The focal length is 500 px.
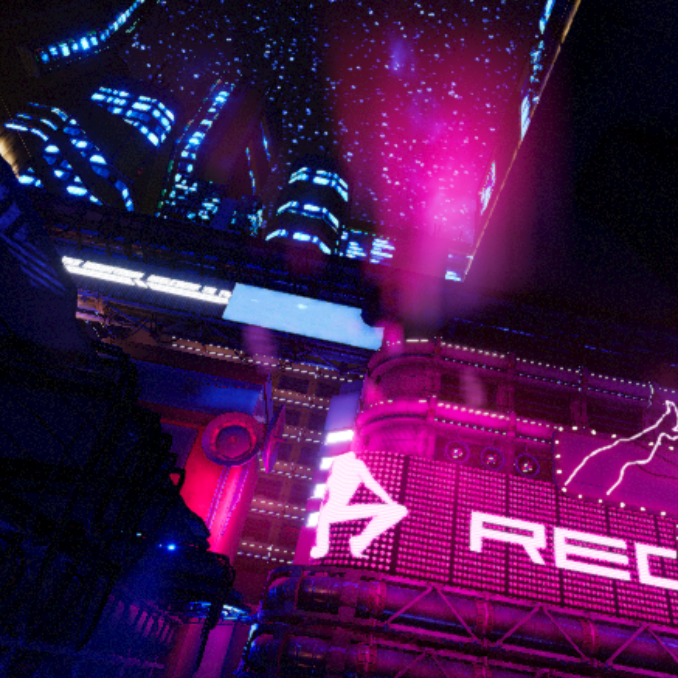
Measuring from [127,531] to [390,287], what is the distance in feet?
108

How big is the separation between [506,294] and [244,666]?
3346 centimetres

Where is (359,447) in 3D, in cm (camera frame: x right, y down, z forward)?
(151, 768, 3422)

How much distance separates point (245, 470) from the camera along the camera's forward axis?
35978 millimetres

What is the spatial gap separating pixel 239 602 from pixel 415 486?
1028 cm

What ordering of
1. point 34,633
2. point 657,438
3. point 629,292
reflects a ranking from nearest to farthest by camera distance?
1. point 34,633
2. point 657,438
3. point 629,292

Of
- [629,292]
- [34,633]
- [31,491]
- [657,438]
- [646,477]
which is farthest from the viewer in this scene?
[629,292]

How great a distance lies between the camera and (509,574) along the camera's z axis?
2354cm

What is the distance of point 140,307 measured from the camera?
1621 inches

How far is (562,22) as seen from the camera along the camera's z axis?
7720 cm

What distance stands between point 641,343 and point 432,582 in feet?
106

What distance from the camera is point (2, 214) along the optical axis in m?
4.09

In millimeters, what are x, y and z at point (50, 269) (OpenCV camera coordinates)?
(-2427, -571, 4505)

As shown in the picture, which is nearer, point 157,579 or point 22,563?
point 22,563

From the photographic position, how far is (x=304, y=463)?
58.6 meters

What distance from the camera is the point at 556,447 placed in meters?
27.7

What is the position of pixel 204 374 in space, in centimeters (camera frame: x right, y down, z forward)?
(-1047, 298, 4017)

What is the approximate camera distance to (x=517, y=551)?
2423 cm

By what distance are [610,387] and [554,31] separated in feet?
236

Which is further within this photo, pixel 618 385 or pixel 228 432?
pixel 228 432

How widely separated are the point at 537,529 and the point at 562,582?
2.74m

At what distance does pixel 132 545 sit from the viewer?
1449cm

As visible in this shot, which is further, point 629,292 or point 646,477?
point 629,292
